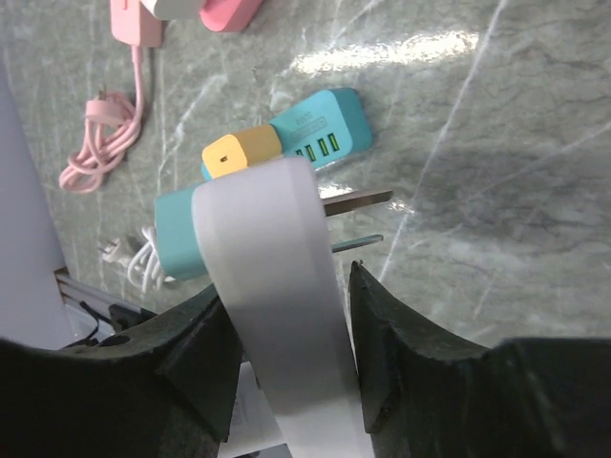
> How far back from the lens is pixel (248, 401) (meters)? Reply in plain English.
The distance from the camera to pixel (248, 401) is 0.135 m.
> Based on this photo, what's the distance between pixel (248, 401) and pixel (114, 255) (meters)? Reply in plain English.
The distance of pixel (248, 401) from pixel (114, 255) is about 0.435 m.
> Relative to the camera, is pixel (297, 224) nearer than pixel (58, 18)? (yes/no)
yes
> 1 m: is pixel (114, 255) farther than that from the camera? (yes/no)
no
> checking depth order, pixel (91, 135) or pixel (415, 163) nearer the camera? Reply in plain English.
Depth-wise, of pixel (91, 135) and pixel (415, 163), the nearer is pixel (415, 163).
